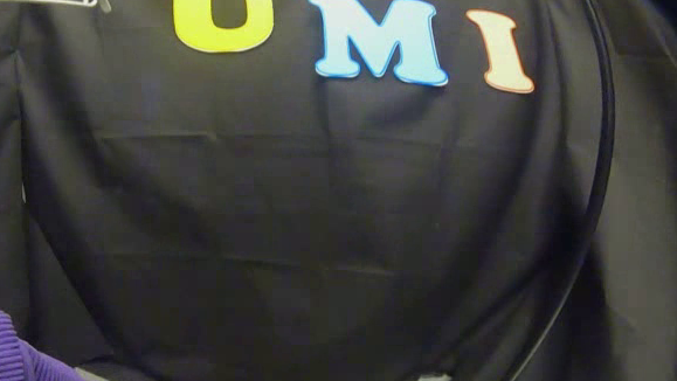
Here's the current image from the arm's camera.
Operator: Who is nearer to the camera, pixel x=205, y=326 or pixel x=136, y=70? Answer in JSON.
Robot: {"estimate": "pixel x=136, y=70"}
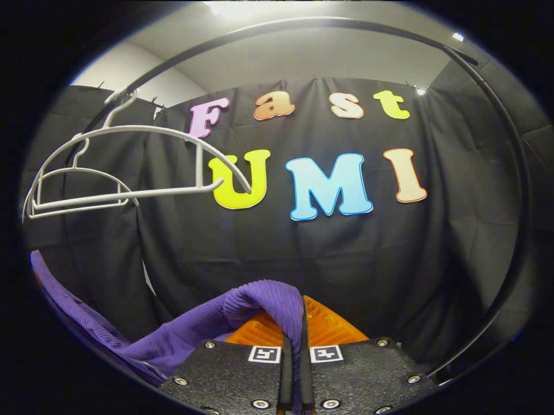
Operator: Who is nearer to the camera, pixel x=303, y=350 or pixel x=307, y=100? Answer in JSON.
Robot: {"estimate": "pixel x=303, y=350"}
